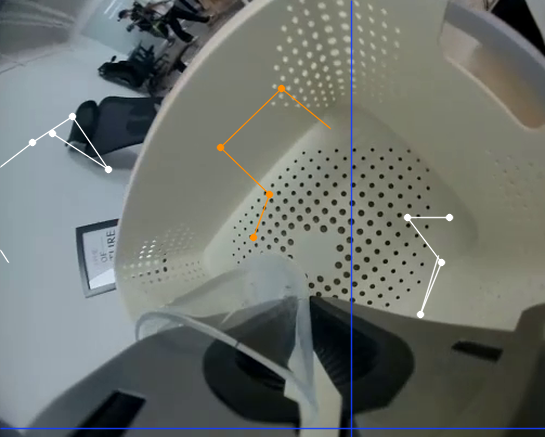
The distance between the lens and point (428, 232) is 13.5 cm.
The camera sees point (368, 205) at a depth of 16.9 cm.
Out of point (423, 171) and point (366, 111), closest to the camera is point (423, 171).
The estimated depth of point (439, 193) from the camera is 12.7 cm.
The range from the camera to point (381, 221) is 16.1 cm.
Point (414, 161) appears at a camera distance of 13.9 cm.
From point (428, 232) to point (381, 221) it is 5.8 cm.
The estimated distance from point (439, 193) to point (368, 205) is 8.6 cm.
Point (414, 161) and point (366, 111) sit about 8.4 cm from each other.
